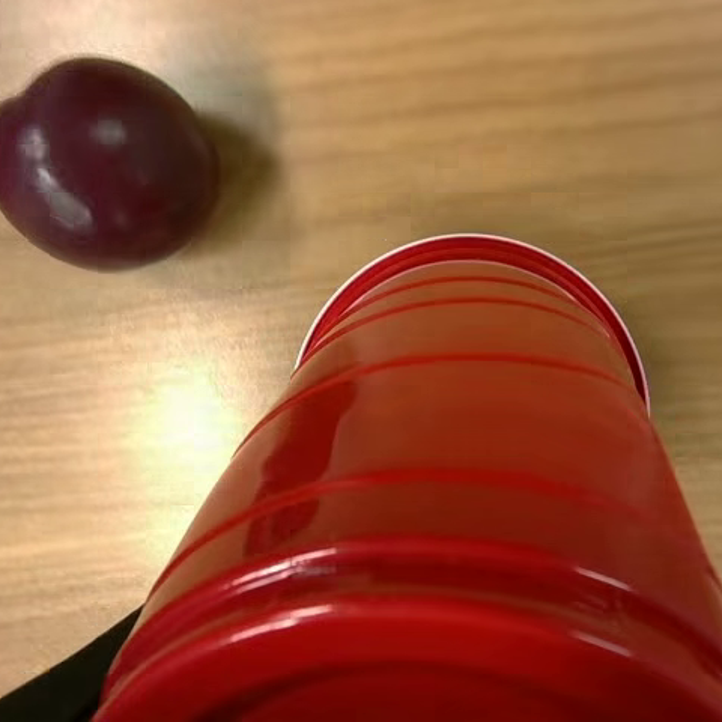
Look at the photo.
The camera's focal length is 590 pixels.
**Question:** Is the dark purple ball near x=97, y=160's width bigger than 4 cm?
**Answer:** yep

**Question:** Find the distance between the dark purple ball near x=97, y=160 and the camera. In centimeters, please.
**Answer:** 13.5

